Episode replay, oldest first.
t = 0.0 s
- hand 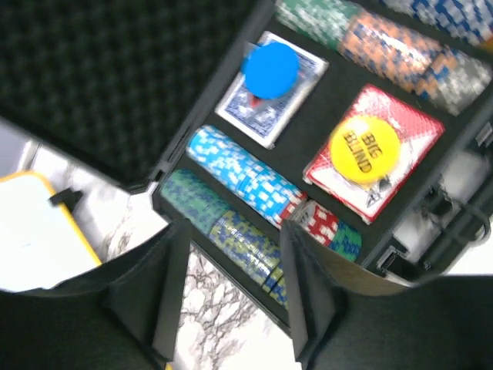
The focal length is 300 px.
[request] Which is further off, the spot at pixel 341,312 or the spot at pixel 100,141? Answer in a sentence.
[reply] The spot at pixel 100,141 is the farther one.
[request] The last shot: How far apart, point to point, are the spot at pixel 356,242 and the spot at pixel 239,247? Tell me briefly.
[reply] Around 10 centimeters, point to point.
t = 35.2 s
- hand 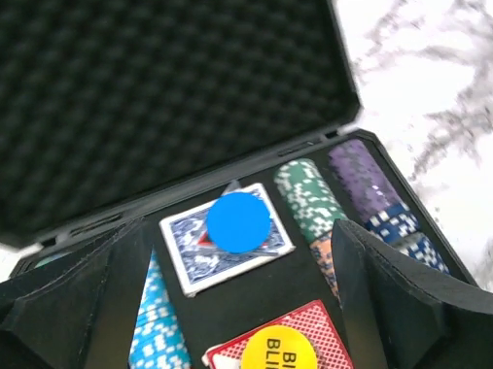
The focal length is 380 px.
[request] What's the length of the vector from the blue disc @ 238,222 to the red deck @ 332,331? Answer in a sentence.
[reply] It's about 10 centimeters.
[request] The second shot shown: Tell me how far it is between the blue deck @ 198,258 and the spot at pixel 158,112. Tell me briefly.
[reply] Looks like 13 centimeters.
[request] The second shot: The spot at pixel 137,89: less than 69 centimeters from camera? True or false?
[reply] True
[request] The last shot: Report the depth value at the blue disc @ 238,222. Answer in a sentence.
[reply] The blue disc @ 238,222 sits about 29 centimeters away.
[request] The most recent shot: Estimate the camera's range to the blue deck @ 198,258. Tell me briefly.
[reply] Roughly 30 centimeters from the viewpoint.
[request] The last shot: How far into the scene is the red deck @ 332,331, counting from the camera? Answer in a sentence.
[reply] The red deck @ 332,331 sits about 27 centimeters away.
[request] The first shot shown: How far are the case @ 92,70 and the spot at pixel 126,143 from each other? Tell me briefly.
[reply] approx 8 centimeters
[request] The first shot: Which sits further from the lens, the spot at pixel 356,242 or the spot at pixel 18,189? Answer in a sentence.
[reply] That would be the spot at pixel 18,189.
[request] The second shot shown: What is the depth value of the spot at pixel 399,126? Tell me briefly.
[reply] Roughly 42 centimeters from the viewpoint.
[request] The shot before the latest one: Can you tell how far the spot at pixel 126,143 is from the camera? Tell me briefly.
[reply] Somewhere near 32 centimeters.
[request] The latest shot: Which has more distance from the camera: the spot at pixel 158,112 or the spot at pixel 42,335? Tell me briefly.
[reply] The spot at pixel 158,112.
